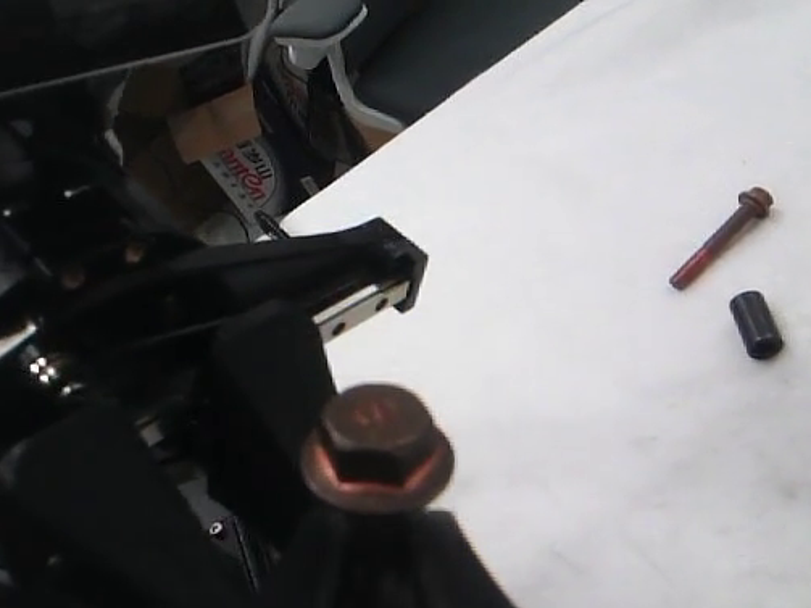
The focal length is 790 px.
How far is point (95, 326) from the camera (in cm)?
14.6
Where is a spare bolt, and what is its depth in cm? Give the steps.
Position in the image: (719, 241)
Edges: (671, 286), (766, 192)
Apparent size = √((766 − 671)² + (286 − 192)²) = 134 px
True size ≈ 7.5 cm
Depth = focal length × true size / apparent size = 790 × 7.5 / 134 = 44.2 cm
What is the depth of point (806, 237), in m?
0.433
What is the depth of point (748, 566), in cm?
34.9
